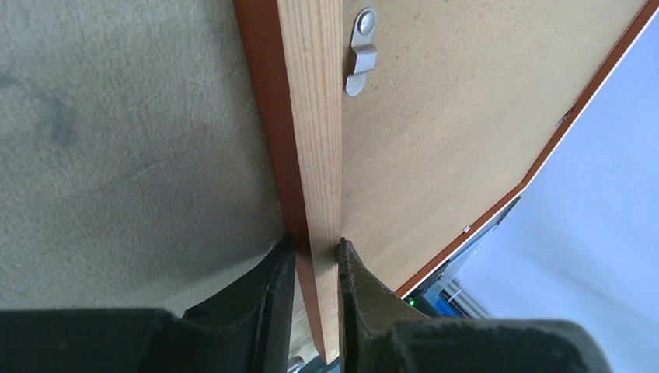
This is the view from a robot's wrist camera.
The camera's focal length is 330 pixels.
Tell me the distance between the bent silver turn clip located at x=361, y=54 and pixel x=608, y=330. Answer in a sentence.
The 3D distance between the bent silver turn clip located at x=361, y=54 and pixel x=608, y=330 comes to 70.6 centimeters.
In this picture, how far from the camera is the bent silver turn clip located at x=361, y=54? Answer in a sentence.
In camera coordinates, the bent silver turn clip located at x=361, y=54 has a depth of 9.0 centimeters.
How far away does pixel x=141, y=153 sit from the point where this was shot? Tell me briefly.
Pixel x=141, y=153 is at a depth of 7.6 centimeters.
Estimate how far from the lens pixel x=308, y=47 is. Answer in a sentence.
From where the picture was taken, pixel x=308, y=47 is about 7.4 centimeters away.
